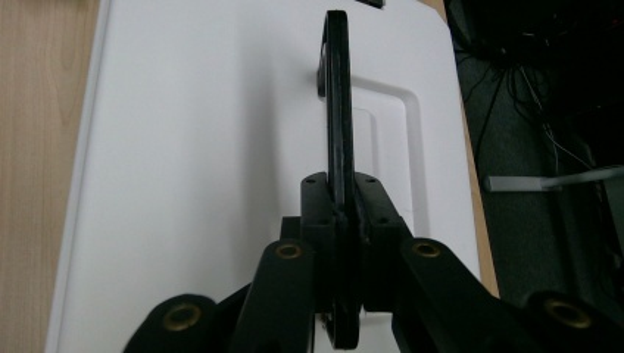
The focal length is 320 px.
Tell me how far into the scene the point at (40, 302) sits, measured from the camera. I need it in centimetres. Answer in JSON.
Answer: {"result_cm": 24.4}
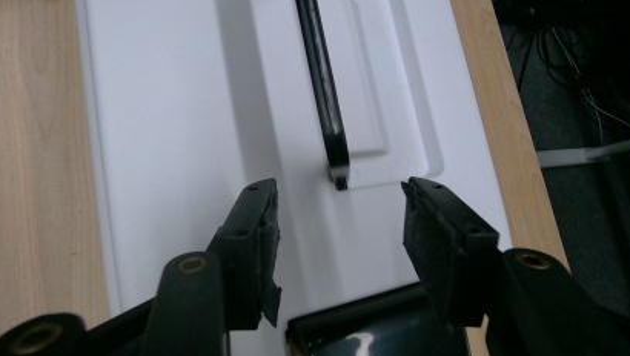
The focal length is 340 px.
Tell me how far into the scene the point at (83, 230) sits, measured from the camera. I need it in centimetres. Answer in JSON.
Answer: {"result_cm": 22.7}
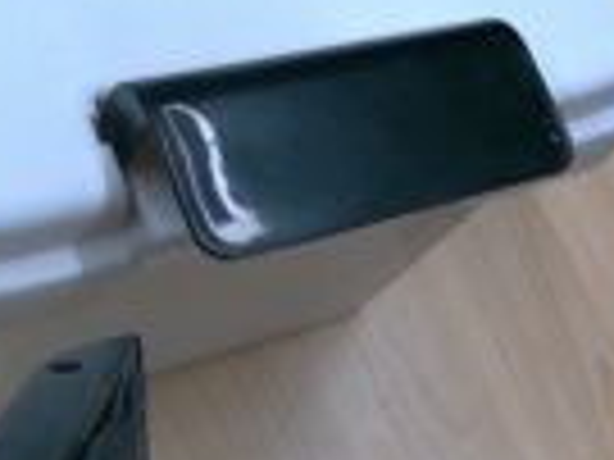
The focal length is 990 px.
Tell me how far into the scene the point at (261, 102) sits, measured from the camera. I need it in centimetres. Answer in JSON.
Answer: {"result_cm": 15.0}
